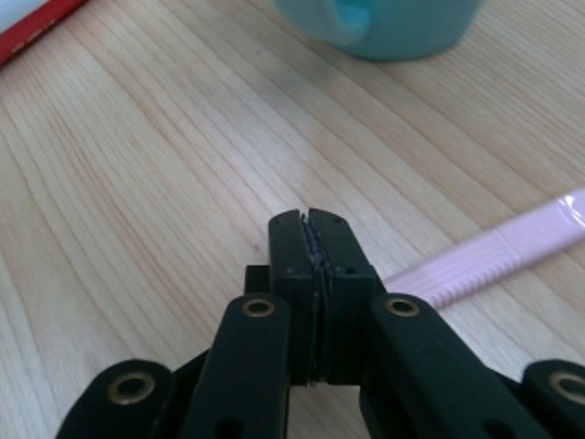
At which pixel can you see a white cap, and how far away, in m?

no white cap in view

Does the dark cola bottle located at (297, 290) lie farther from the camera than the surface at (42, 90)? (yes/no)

can't see any dark cola bottle

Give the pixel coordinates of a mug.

(395, 24)

